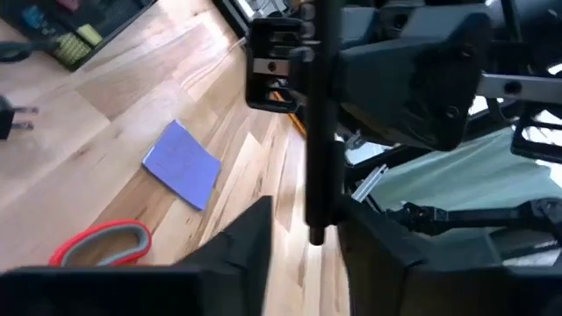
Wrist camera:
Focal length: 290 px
<question>Which one is more in the foreground, pixel [232, 166] or pixel [62, 196]?</question>
<answer>pixel [62, 196]</answer>
<question>What is the depth separation between pixel [255, 57] and pixel [230, 185], the farther of the two? Use millimetres.</question>
<answer>152 millimetres</answer>
<question>Between pixel [416, 230] and pixel [362, 75], which is further from where the shot was taken?</question>
<answer>pixel [416, 230]</answer>
